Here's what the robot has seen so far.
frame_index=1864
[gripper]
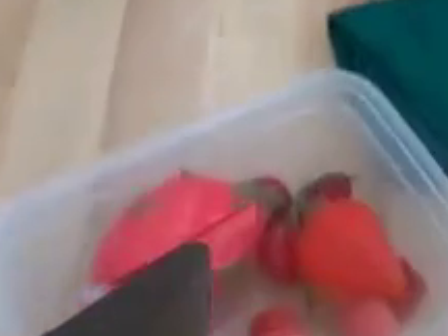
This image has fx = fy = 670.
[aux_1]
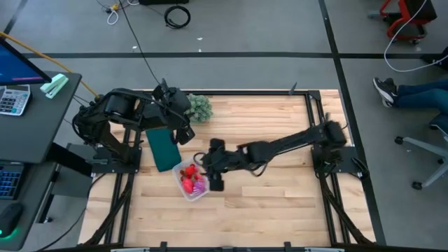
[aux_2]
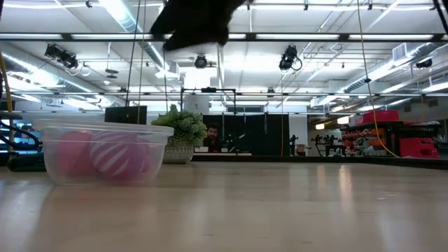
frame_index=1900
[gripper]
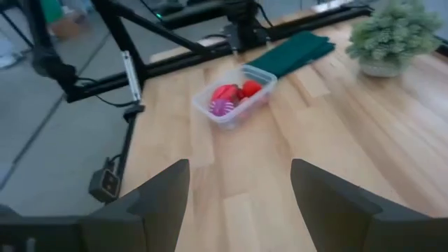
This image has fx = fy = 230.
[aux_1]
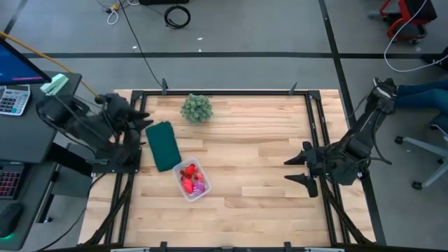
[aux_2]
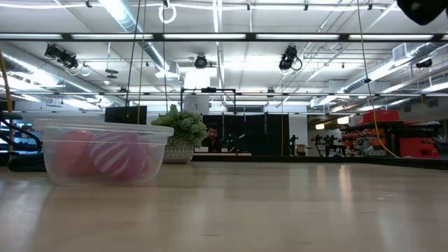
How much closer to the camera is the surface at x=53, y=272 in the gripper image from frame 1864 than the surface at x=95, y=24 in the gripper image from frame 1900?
451.6 cm
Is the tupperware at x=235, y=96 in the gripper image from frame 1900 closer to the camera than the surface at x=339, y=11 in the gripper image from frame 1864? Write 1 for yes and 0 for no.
0
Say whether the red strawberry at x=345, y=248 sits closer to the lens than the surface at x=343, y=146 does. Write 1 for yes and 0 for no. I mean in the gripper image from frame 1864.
1
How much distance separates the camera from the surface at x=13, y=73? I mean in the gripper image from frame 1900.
411.1 cm
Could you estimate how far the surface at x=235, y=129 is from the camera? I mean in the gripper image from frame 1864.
27.8 cm
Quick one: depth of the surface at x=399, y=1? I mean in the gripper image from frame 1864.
35.7 cm
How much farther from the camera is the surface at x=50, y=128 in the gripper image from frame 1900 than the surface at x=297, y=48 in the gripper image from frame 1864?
204.3 cm
